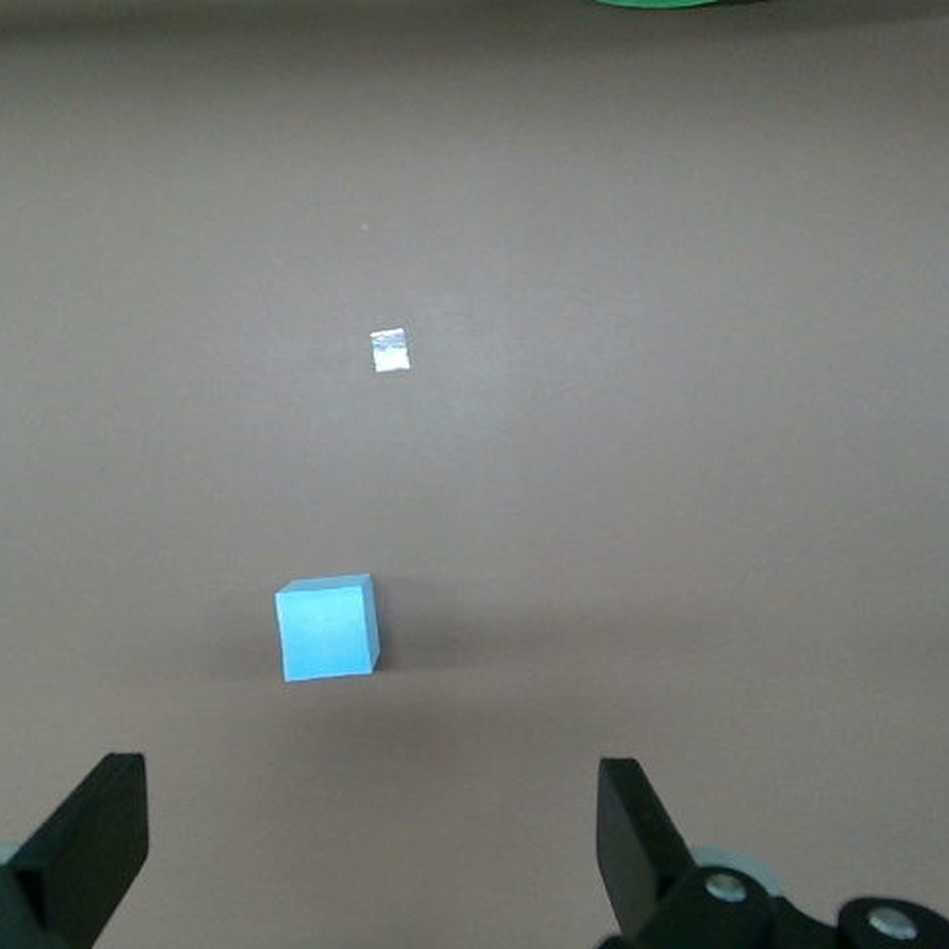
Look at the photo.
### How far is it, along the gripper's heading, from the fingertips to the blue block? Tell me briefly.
346mm ahead.

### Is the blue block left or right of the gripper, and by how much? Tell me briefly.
Estimate: 55mm to the left.

